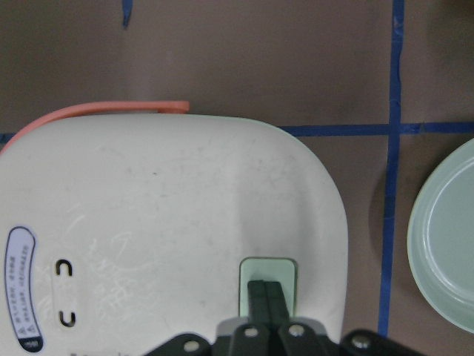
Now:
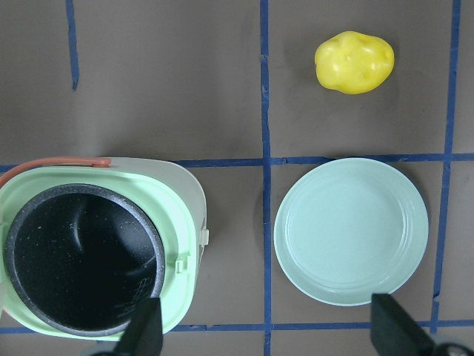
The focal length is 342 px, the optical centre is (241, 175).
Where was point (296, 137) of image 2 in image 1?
[440, 93]
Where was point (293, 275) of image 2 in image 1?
[430, 293]
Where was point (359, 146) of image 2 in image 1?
out of view
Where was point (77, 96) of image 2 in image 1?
[129, 36]
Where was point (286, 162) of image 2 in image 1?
[423, 129]
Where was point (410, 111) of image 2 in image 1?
out of view
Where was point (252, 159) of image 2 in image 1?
[372, 126]
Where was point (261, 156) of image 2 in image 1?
[386, 120]
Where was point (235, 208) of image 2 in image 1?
[344, 196]
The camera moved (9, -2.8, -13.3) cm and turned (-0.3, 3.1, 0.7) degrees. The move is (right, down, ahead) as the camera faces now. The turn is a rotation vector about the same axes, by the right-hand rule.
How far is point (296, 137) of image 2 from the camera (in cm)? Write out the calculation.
In image 1: (440, 93)
Lens distortion: small
Without the rotation = (440, 93) rotated by (0.3, -3.1, -0.7) degrees = (415, 91)
Shift in x = 415 - 296 = 119 px
Pixels from centre = 415 - 241 = 174 px
Depth = (focal length × move right - pixels from centre × move ahead) / shift = (342 × 9 - 174 × (-13.3)) / 119 = (3078 - (-2314.2)) / 119 = 5392.2 / 119 = 45.3 cm
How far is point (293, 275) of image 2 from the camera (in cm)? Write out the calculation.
In image 1: (430, 293)
Lens distortion: small
Without the rotation = (430, 293) rotated by (0.3, -3.1, -0.7) degrees = (408, 286)
Shift in x = 408 - 293 = 115 px
Pixels from centre = 408 - 241 = 167 px
Depth = (focal length × move right - pixels from centre × move ahead) / shift = (342 × 9 - 167 × (-13.3)) / 115 = (3078 - (-2221.1)) / 115 = 5299.1 / 115 = 46.1 cm
